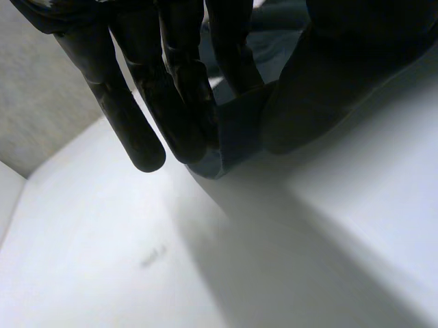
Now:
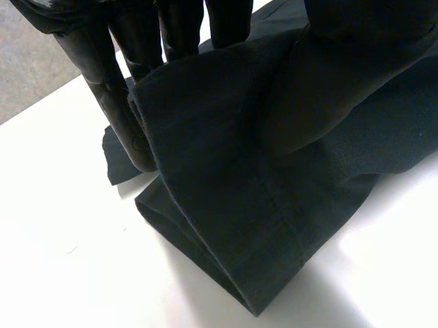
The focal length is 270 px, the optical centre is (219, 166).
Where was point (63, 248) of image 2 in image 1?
[140, 259]
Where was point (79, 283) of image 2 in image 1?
[163, 296]
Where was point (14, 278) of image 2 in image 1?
[96, 291]
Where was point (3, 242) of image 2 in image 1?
[79, 255]
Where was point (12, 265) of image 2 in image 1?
[92, 278]
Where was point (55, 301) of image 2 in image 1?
[141, 314]
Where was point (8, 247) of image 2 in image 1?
[85, 260]
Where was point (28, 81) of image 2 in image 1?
[84, 106]
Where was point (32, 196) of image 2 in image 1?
[101, 210]
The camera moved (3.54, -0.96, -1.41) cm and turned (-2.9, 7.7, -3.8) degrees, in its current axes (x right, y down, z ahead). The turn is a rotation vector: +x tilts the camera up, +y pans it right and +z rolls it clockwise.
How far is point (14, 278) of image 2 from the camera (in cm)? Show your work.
Match in image 1: (96, 291)
Lens distortion: small
Corrected for the turn = (96, 291) rotated by (2.9, -7.7, 3.8) degrees = (44, 274)
Disparity in x = 44 - 14 = 30 px
Pixels from centre = 44 - 219 = -175 px
Depth = (focal length · move right - pixels from centre · move ahead) / disparity = (270 · 3.54 - (-175) · (-1.41)) / 30 = (955.8 - 246.75) / 30 = 709.05 / 30 = 23.6 cm
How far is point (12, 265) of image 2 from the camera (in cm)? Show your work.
Match in image 1: (92, 278)
Lens distortion: small
Corrected for the turn = (92, 278) rotated by (2.9, -7.7, 3.8) degrees = (40, 260)
Disparity in x = 40 - 12 = 28 px
Pixels from centre = 40 - 219 = -179 px
Depth = (focal length · move right - pixels from centre · move ahead) / disparity = (270 · 3.54 - (-179) · (-1.41)) / 28 = (955.8 - 252.39) / 28 = 703.41 / 28 = 25.1 cm
